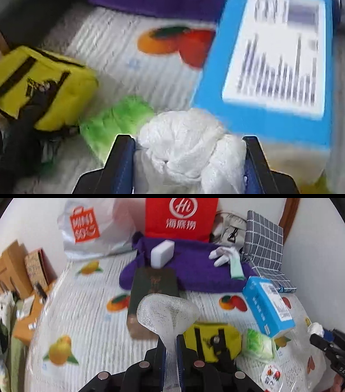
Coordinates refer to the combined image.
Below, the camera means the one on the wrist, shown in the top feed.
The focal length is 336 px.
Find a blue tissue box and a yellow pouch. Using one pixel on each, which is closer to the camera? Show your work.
Blue tissue box: at (272, 54), depth ≈ 22.4 cm
Yellow pouch: at (41, 86), depth ≈ 27.0 cm
Comparison: 22.4 < 27.0
Answer: blue tissue box
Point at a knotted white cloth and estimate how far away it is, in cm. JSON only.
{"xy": [193, 152], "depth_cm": 11.2}
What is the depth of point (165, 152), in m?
0.115
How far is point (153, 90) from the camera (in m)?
0.286
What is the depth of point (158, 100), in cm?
27.9
